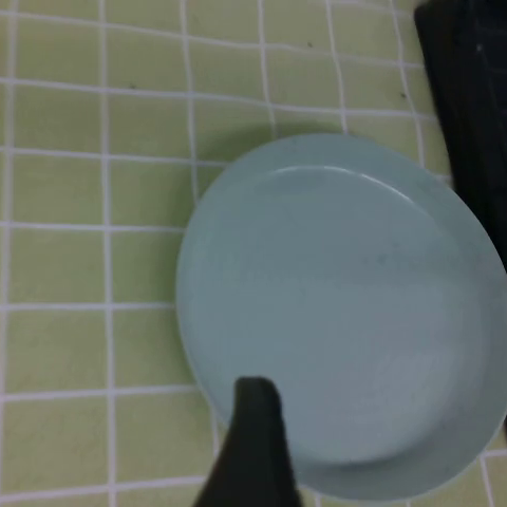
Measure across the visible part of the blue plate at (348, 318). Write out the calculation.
Real span ~ 19.8 cm
Opposite edges: (201, 198), (496, 431)
Apparent span = sqrt((496 - 201)**2 + (431 - 198)**2) = 376 px
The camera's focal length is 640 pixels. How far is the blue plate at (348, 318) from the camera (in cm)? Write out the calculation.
Depth = focal length * real span / apparent span = 640 * 19.8 / 376 = 33.7 cm
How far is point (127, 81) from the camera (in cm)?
38.1
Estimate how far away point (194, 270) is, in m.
0.344
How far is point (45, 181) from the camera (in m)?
0.342
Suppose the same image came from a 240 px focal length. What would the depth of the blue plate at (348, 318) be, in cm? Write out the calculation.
Depth = focal length * real span / apparent span = 240 * 19.8 / 376 = 12.6 cm
